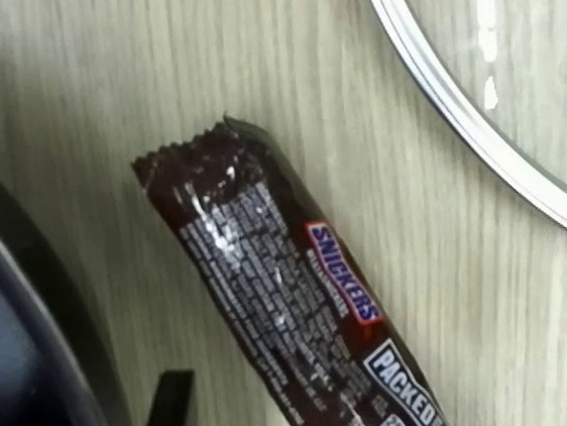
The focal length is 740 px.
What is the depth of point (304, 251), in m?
0.18
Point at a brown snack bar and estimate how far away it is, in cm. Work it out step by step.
Location: (297, 304)
Opposite edges: (269, 385), (384, 313)
Apparent size = √((384 − 269)² + (385 − 313)²) = 136 px
Actual size ≈ 3.5 cm
Distance from the camera = focal length × actual size ÷ apparent size = 740 × 3.5 ÷ 136 = 19.0 cm
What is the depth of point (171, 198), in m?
0.18
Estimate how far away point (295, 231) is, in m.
0.18
